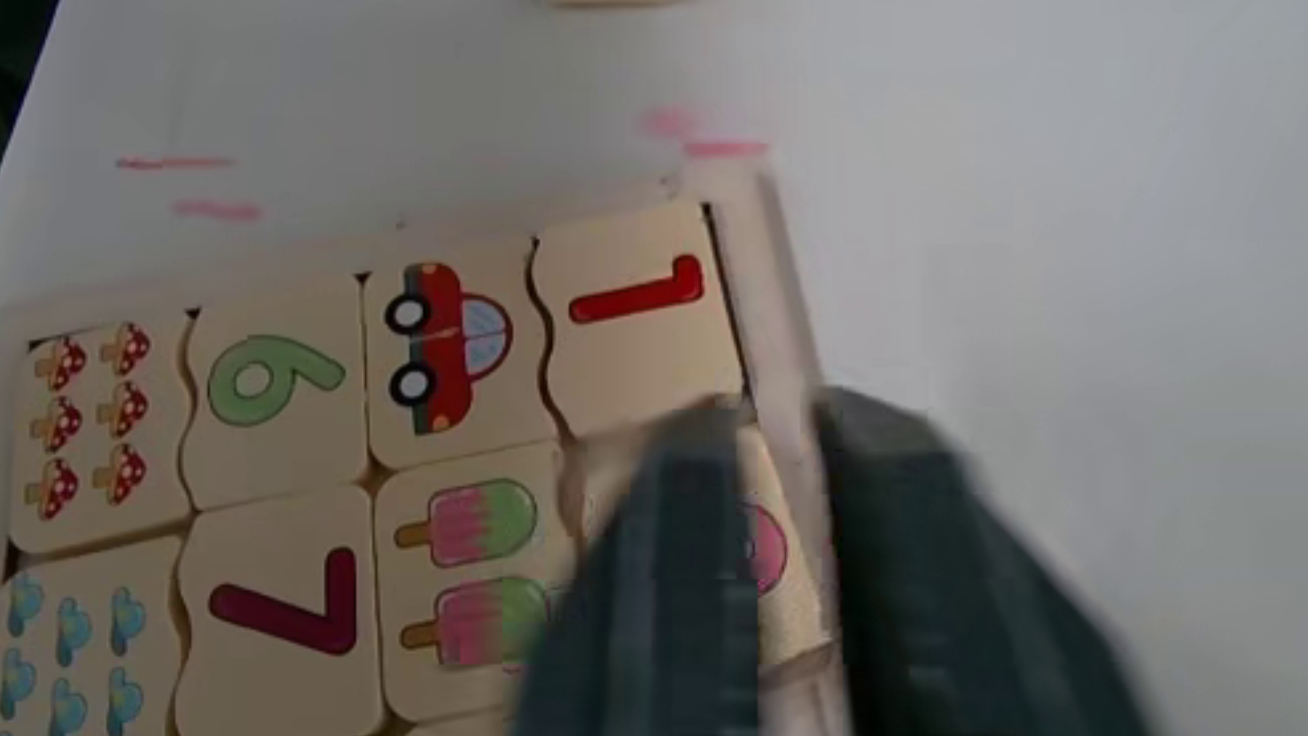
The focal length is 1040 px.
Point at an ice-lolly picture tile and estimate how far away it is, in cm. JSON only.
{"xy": [280, 577], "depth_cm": 14.4}
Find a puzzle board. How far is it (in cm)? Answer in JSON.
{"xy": [203, 660], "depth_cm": 14.0}
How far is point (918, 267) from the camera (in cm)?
15.9
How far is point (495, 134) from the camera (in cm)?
17.9
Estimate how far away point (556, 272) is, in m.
0.16
